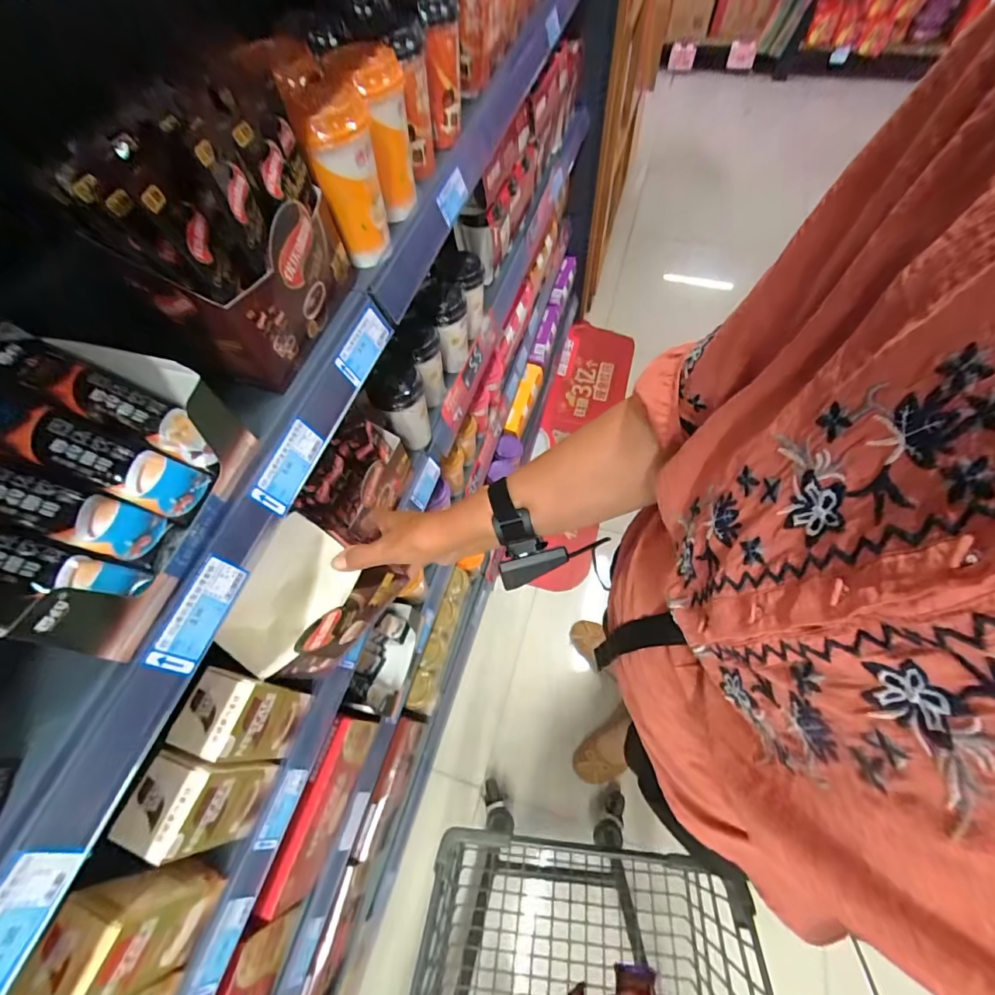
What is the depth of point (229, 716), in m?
0.457
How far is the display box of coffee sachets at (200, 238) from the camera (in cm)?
37.6
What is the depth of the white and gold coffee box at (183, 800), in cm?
45.1
